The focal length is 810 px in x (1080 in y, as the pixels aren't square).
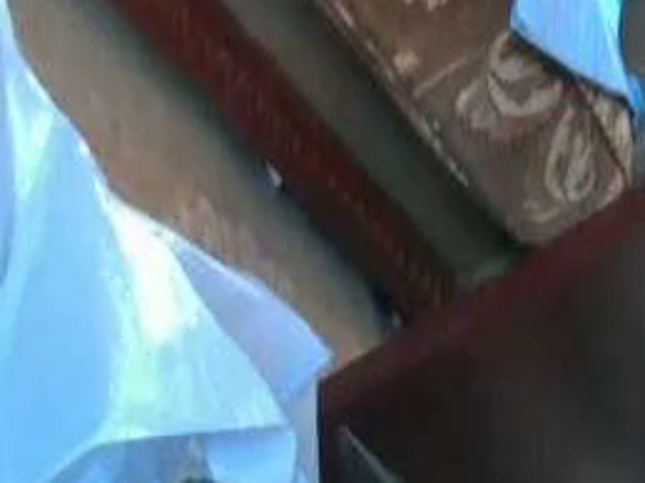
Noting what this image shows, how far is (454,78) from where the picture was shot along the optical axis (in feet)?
3.16

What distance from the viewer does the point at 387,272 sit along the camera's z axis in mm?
1295

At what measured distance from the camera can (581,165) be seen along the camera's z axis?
1134 mm

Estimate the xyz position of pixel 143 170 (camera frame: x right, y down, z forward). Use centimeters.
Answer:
(-21.7, -6.5, 96.2)

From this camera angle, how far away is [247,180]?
118.7 centimetres

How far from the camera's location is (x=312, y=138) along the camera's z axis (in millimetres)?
1094

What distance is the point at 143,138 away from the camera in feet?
3.22

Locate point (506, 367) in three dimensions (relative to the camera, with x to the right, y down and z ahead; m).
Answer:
(0.151, 0.080, 0.729)

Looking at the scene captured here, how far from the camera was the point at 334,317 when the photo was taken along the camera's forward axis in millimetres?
1285

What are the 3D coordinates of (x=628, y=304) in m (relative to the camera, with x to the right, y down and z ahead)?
(0.238, 0.038, 0.704)

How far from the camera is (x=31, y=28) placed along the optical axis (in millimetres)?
860

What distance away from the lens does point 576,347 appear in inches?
28.12
